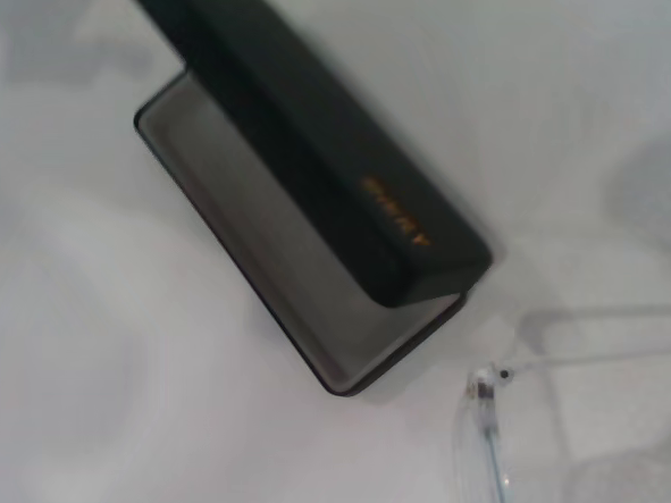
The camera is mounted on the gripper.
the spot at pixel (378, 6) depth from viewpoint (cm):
32
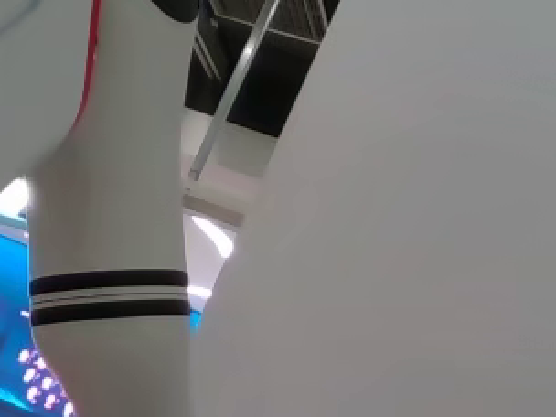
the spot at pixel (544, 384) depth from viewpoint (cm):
77
